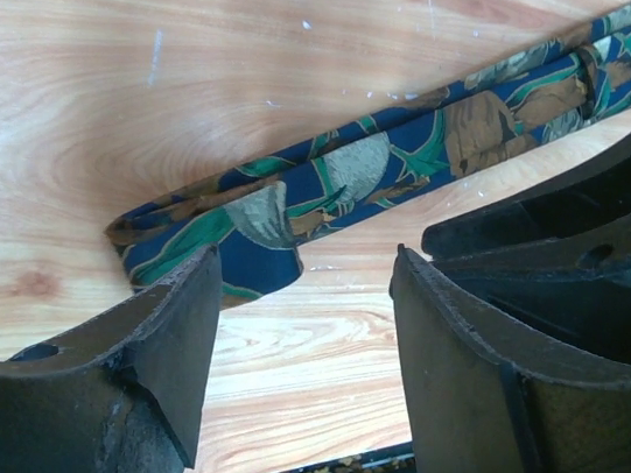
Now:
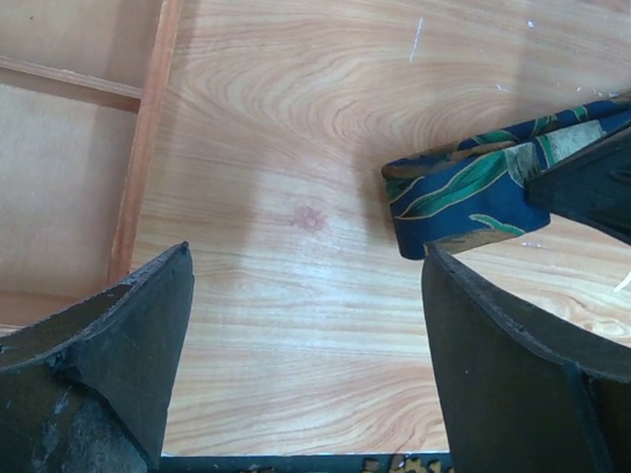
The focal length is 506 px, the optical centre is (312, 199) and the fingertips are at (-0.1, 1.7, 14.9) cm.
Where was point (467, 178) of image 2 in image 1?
[183, 243]
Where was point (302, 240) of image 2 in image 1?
[32, 309]
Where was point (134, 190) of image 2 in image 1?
out of view
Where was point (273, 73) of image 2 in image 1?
out of view
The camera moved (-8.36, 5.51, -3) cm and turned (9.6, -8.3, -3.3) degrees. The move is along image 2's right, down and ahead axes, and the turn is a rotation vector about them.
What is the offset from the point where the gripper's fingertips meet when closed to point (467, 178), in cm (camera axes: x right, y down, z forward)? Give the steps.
Same point in image 1: (183, 243)
Lens distortion: small
Without the rotation = (183, 243) rotated by (-9.6, 8.3, 3.3) degrees = (252, 323)
Shift in x = 252 − 467 = -215 px
Pixels from centre = 252 − 312 = -60 px
Depth = (focal length × move right − pixels from centre × move ahead) ÷ shift = (506 × (-8.36) − (-60) × (-3)) ÷ (-215) = (-4230.16 − 180) ÷ (-215) = -4410.16 ÷ (-215) = 20.5 cm
Right of the camera = (x − centre x) × depth ÷ focal length = (467 − 312) × 20.5 ÷ 506 = 6.3 cm
Down from the camera = (y − centre y) × depth ÷ focal length = (178 − 199) × 20.5 ÷ 506 = -0.9 cm
From the fingertips = (right, down, depth) − fingertips = (6.3, -0.9, 20.5) − (-0.1, 1.7, 14.9) = (6.4, -2.6, 5.6) cm
Between the fingers? no
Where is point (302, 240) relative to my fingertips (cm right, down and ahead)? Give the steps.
Same point in image 1: (32, 309)
Lens distortion: small
Without the rotation = (32, 309) rotated by (-9.6, 8.3, 3.3) degrees = (103, 377)
Shift in x = 103 − 302 = -199 px
Pixels from centre = 103 − 312 = -209 px
Depth = (focal length × move right − pixels from centre × move ahead) ÷ shift = (506 × (-8.36) − (-209) × (-3)) ÷ (-199) = (-4230.16 − 627) ÷ (-199) = -4857.16 ÷ (-199) = 24.4 cm
Right of the camera = (x − centre x) × depth ÷ focal length = (302 − 312) × 24.4 ÷ 506 = -0.5 cm
Down from the camera = (y − centre y) × depth ÷ focal length = (240 − 199) × 24.4 ÷ 506 = 2.0 cm
From the fingertips = (right, down, depth) − fingertips = (-0.5, 2.0, 24.4) − (-0.1, 1.7, 14.9) = (-0.4, 0.3, 9.5) cm
Between the fingers? no
